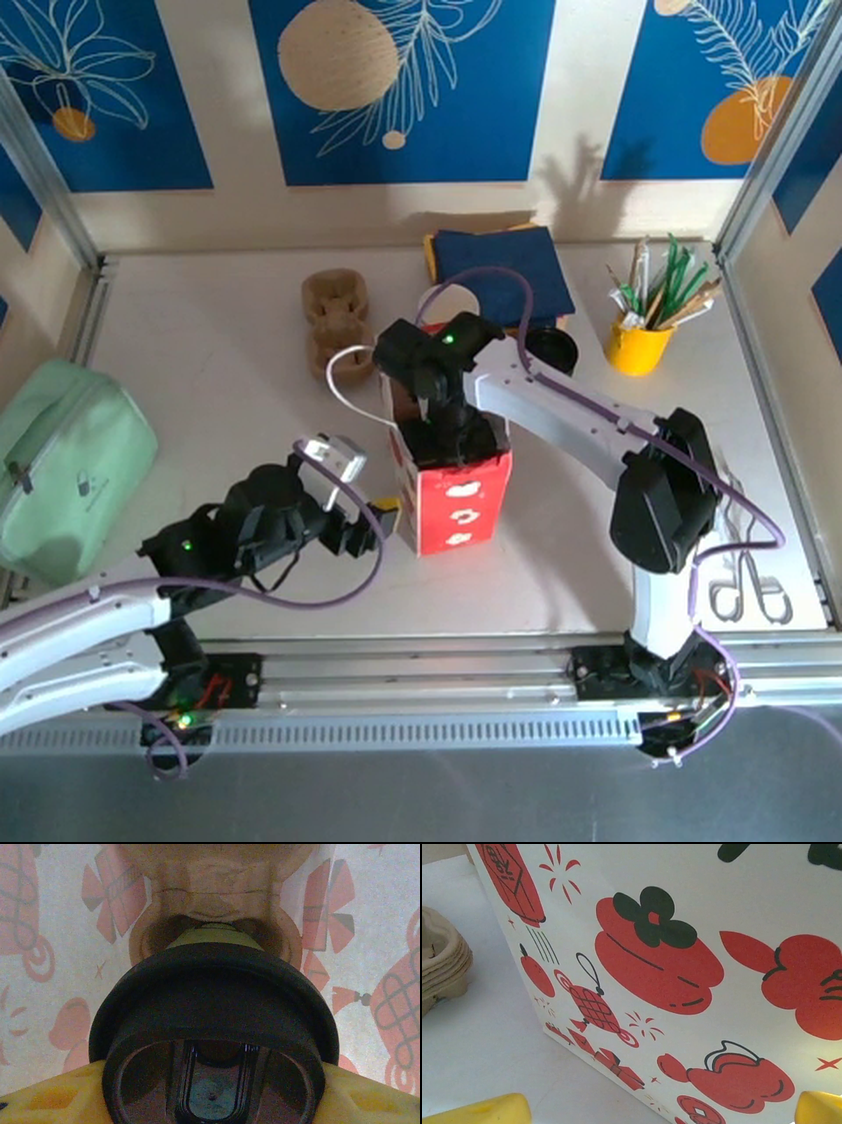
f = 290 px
Hey, is the hand aimed at the bag at 715,956 to within about 3 cm? -> no
How far ahead of the fingertips, in the direction they point, is the bag at 715,956? Reply in plain English. -> Looks like 2.9 cm.
